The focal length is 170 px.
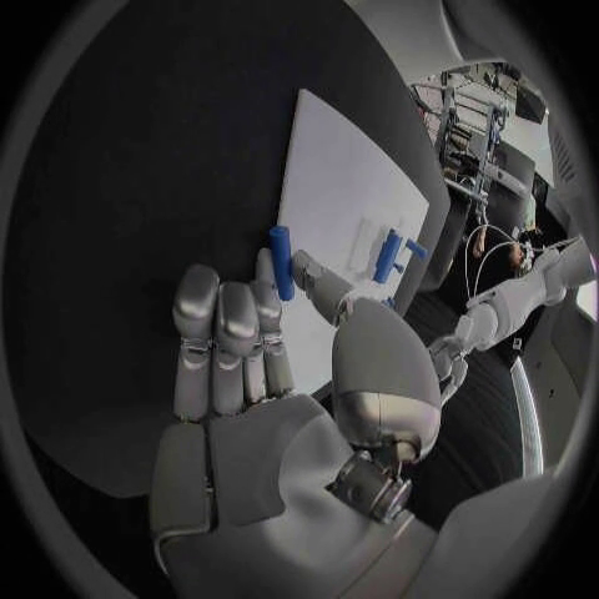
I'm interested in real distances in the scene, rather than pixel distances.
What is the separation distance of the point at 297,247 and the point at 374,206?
0.118m

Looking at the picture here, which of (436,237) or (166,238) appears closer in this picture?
(166,238)

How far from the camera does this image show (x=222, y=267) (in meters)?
0.114

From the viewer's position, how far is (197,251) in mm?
98

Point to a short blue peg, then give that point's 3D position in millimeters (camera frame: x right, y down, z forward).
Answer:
[283,262], at (-8, -22, 123)

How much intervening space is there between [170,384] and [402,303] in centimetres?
69.6

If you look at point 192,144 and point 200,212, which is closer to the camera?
point 192,144

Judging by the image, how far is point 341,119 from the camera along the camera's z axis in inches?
4.11

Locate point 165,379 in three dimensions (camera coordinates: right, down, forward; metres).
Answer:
(-0.123, 0.062, 0.124)

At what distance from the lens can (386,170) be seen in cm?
16.5

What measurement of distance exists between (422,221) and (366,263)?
0.804 feet

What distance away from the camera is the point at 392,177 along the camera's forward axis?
0.583ft

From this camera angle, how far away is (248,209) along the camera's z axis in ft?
0.346

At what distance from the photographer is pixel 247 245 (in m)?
0.118

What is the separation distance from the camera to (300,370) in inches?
10.32

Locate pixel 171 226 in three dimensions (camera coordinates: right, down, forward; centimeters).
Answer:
(-7.4, -3.5, 8.1)

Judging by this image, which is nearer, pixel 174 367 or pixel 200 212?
pixel 200 212

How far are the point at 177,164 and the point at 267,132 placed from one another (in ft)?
0.185
